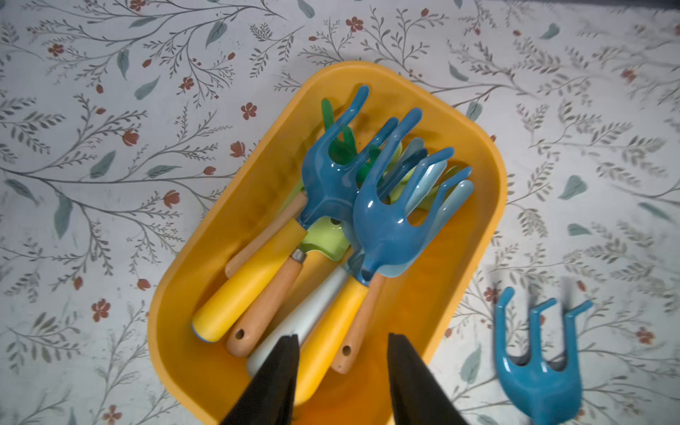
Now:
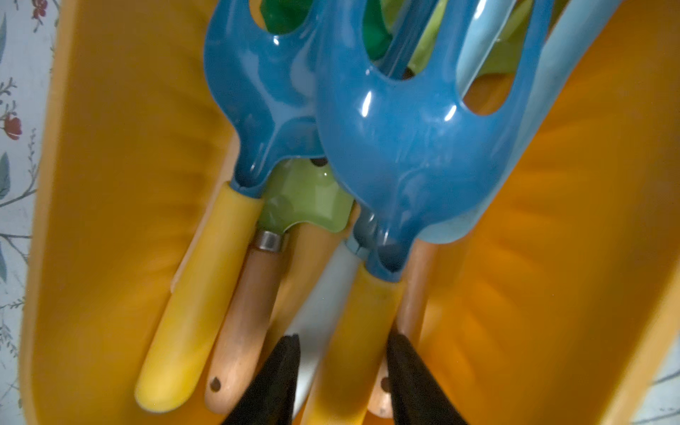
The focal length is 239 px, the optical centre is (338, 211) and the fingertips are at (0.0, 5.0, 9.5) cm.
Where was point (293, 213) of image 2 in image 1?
[314, 244]
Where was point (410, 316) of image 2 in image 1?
[365, 315]
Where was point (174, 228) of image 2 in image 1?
[241, 233]
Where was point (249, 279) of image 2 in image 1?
[282, 273]
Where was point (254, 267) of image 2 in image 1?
[287, 267]
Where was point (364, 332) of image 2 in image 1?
[346, 308]
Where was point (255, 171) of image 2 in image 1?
[307, 216]
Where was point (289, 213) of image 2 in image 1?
[312, 243]
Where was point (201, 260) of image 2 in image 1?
[264, 254]
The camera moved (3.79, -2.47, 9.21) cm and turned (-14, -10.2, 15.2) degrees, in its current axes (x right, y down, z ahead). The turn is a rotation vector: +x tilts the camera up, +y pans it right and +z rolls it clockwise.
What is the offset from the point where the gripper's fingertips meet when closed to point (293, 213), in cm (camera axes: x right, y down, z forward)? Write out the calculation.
In image 1: (314, 244)
Lens distortion: small
Corrected for the turn = (314, 244) rotated by (14, 10.2, -15.2) degrees = (358, 185)
Disparity in x = 358 - 293 = 65 px
Pixels from centre = 358 - 338 = 20 px
Depth = (focal length * move right - pixels from centre * move ahead) / disparity = (239 * 3.79 - 20 * 9.21) / 65 = (905.81 - 184.2) / 65 = 721.61 / 65 = 11.1 cm
Right of the camera = (x - centre x) * depth / focal length = (293 - 338) * 11.1 / 239 = -2.1 cm
Down from the camera = (y - centre y) * depth / focal length = (213 - 211) * 11.1 / 239 = 0.1 cm
From the fingertips = (right, down, depth) - fingertips = (-2.1, 0.1, 11.1) - (0.0, 5.0, 9.5) = (-2.1, -4.9, 1.6) cm
If I closed now, would that point be between the fingertips? no
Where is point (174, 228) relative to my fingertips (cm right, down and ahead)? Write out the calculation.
In image 1: (241, 233)
Lens distortion: small
Corrected for the turn = (241, 233) rotated by (14, 10.2, -15.2) degrees = (289, 193)
Disparity in x = 289 - 174 = 115 px
Pixels from centre = 289 - 338 = -49 px
Depth = (focal length * move right - pixels from centre * move ahead) / disparity = (239 * 3.79 - (-49) * 9.21) / 115 = (905.81 - (-451.29)) / 115 = 1357.1 / 115 = 11.8 cm
Right of the camera = (x - centre x) * depth / focal length = (174 - 338) * 11.8 / 239 = -8.1 cm
Down from the camera = (y - centre y) * depth / focal length = (228 - 211) * 11.8 / 239 = 0.8 cm
From the fingertips = (right, down, depth) - fingertips = (-8.1, 0.8, 11.8) - (0.0, 5.0, 9.5) = (-8.1, -4.2, 2.3) cm
If I closed now, would that point be between the fingertips? no
